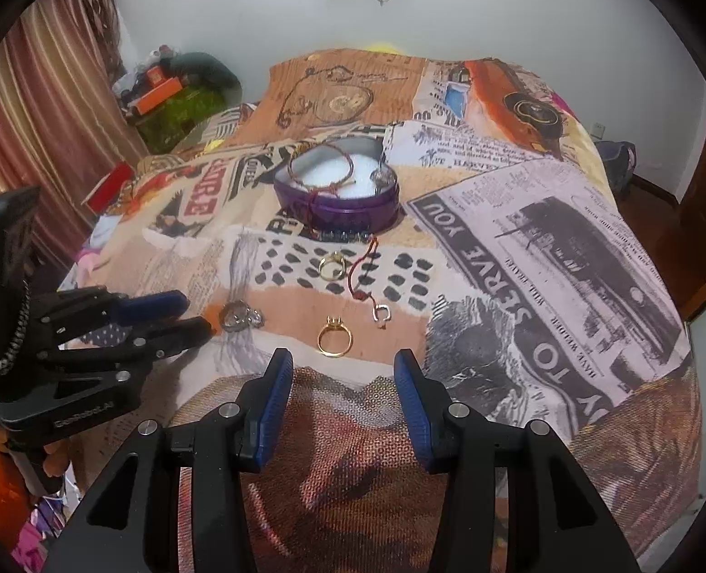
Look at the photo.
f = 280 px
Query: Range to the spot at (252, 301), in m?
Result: 0.170m
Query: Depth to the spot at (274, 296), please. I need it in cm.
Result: 17.2cm
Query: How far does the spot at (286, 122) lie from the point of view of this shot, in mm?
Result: 506mm
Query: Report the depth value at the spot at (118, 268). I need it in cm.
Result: 23.1cm
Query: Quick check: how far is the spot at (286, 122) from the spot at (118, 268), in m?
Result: 0.442m
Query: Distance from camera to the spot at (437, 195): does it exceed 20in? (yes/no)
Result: no
